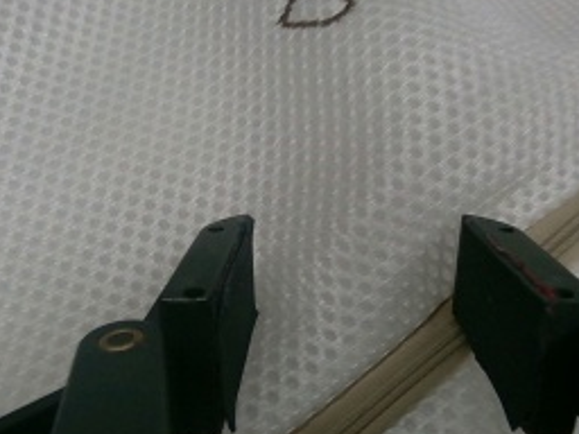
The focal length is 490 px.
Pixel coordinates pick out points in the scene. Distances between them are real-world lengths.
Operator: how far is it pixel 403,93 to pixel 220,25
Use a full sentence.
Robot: distance from pixel 403,93 to pixel 220,25 is roughly 6 cm
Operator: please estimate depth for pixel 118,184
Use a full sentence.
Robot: The distance from the camera to pixel 118,184 is 14 cm.
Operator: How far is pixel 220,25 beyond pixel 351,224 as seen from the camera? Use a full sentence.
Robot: Pixel 220,25 sits deeper in the scene than pixel 351,224, by 4 cm.
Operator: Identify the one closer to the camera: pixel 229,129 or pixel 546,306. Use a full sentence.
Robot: In the depth comparison of pixel 229,129 and pixel 546,306, the closer one is pixel 546,306.
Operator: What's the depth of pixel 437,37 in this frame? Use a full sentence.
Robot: The scene depth at pixel 437,37 is 15 cm.
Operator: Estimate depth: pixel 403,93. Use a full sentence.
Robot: The distance from the camera to pixel 403,93 is 14 cm.
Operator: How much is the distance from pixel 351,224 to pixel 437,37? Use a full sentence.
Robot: Taking depth into account, pixel 351,224 and pixel 437,37 are 7 cm apart.
